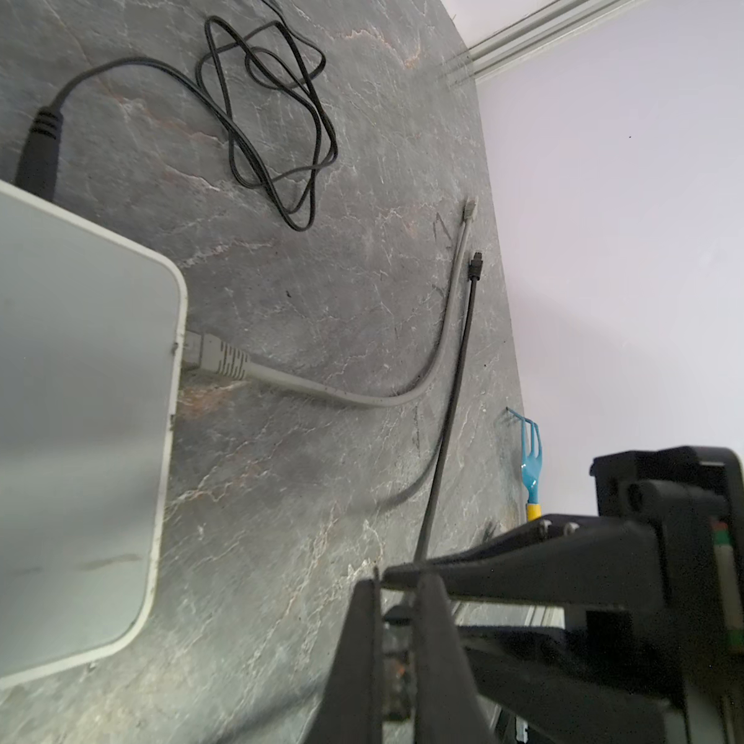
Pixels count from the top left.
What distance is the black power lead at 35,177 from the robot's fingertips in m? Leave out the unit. 0.134
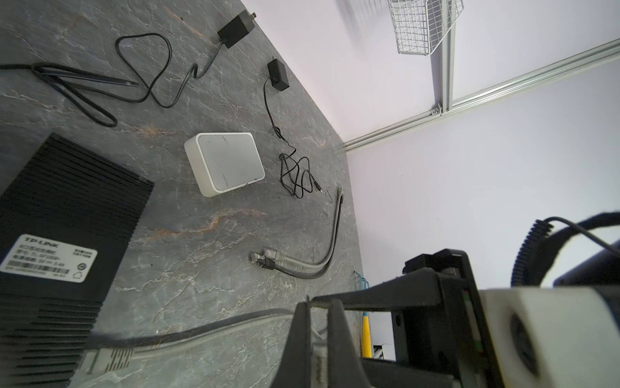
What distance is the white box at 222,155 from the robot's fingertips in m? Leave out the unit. 0.233
